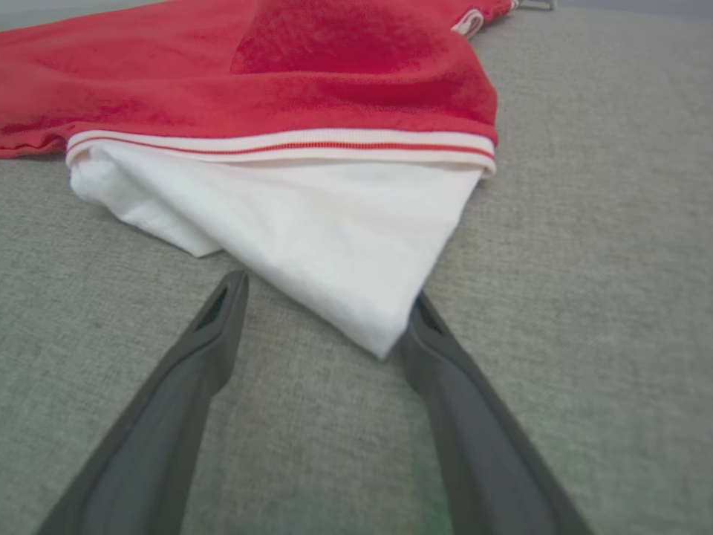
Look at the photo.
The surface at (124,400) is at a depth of 9.4 centimetres.
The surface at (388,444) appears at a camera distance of 8.9 centimetres.
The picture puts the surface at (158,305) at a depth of 10.9 centimetres.
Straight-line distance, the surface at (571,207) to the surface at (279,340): 10.7 centimetres.
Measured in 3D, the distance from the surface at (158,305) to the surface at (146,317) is 0.5 centimetres.
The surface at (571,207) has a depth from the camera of 12.9 centimetres.
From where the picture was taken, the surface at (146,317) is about 10.7 centimetres away.
